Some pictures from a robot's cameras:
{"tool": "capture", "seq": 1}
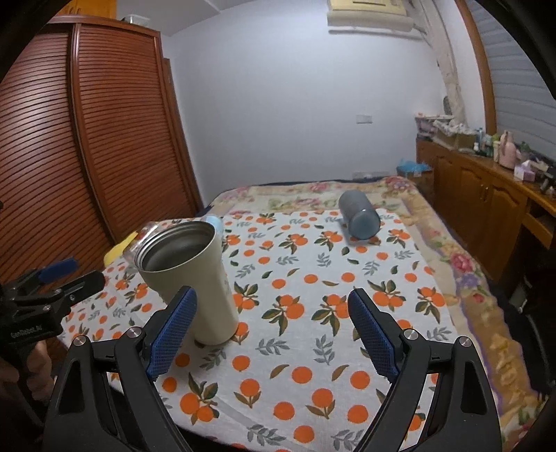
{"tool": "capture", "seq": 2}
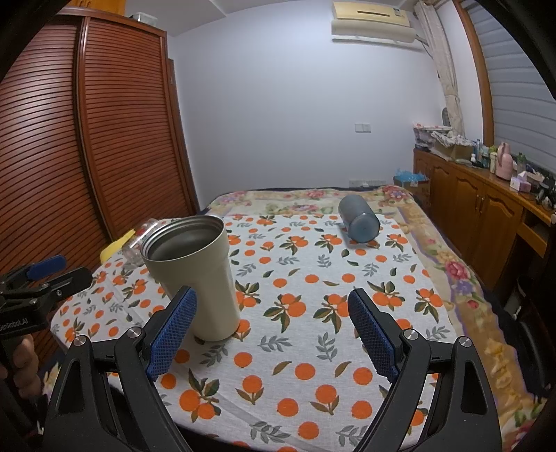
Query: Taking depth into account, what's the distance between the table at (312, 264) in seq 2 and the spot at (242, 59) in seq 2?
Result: The distance is about 2.317 metres.
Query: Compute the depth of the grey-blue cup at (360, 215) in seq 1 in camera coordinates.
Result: 0.348 metres from the camera.
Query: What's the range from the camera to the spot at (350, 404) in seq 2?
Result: It's roughly 0.143 metres from the lens.
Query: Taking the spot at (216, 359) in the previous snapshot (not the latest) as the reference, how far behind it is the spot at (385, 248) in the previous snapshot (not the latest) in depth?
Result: I'd say 0.128 metres.
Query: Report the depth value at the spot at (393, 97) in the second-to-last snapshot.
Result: Its depth is about 1.593 metres.
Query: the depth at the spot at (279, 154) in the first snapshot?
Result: Roughly 2.159 metres.
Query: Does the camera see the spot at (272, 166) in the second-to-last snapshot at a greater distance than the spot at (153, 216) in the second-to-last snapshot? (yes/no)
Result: yes
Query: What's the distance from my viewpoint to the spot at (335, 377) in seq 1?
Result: The depth is 0.174 metres.
